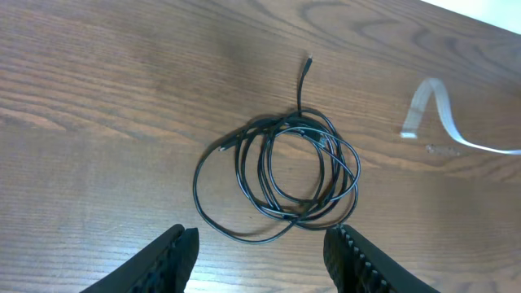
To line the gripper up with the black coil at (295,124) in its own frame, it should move 1.9 inches right and 2.7 inches down.
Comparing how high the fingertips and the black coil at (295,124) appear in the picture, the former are lower.
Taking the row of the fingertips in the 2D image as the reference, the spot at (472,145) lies above it.
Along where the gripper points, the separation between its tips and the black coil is 11.5 inches.
